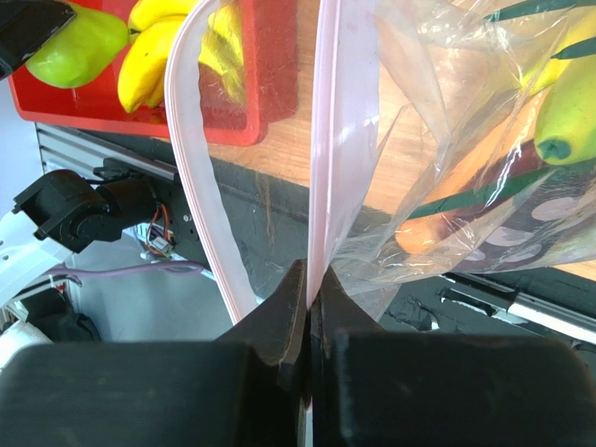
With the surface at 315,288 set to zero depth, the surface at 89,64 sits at 26.1cm.
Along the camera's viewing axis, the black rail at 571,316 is 30.5cm out.
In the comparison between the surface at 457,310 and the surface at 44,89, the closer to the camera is the surface at 457,310.
